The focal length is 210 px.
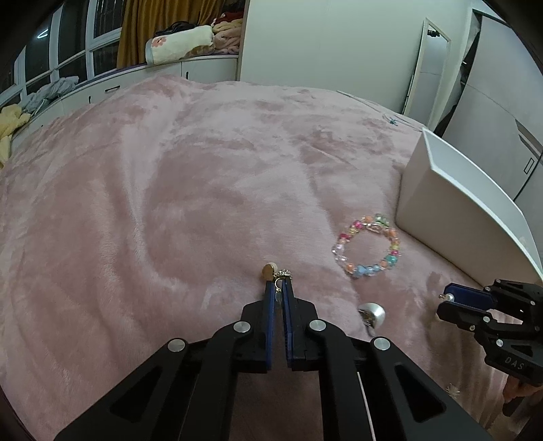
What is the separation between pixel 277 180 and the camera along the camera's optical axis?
0.209 meters

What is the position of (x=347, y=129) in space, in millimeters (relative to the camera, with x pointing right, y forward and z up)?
(148, 362, 210)

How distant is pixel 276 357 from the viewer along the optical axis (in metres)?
0.105

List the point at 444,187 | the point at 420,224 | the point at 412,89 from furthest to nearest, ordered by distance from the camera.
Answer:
the point at 412,89, the point at 420,224, the point at 444,187

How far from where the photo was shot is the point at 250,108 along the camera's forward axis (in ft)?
1.068

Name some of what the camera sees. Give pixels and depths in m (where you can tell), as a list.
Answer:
- colourful bead bracelet [368, 246]
- white box [451, 203]: 0.161 m
- small gold earring [276, 273]: 0.133 m
- mirror [427, 68]
- pink blanket [169, 190]: 0.171 m

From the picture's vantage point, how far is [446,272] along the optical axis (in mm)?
189

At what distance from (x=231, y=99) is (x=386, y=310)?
42.2 cm

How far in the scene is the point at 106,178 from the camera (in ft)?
0.461

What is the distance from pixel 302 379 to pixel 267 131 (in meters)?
0.300

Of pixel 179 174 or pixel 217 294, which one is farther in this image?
pixel 179 174

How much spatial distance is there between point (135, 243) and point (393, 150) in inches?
17.69

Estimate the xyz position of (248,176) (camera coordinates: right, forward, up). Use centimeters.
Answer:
(-2.4, 19.9, 5.7)

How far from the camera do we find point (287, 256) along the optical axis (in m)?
0.154

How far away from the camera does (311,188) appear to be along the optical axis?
0.741 feet

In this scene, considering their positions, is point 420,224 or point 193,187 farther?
point 420,224

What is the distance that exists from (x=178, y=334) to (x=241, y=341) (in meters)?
0.052

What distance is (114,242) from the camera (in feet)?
0.394
